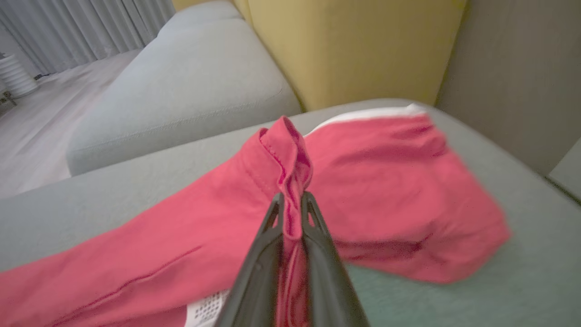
pixel (113, 190) farther than pixel (386, 161) by	0.07 m.
camera range to the grey cushion near (522, 281)	0.15 m.
the red garment near (377, 182) depth (from camera)	0.18 m.
pixel (85, 233) depth from viewpoint	0.22 m.
z offset pixel (59, 207) from pixel (387, 165)	0.06 m.
pixel (391, 231) distance from viewpoint	0.15 m.
pixel (218, 76) depth (from camera)	0.56 m.
3D distance between the red garment near (377, 182) and the grey cushion near (522, 281)	0.12 m.
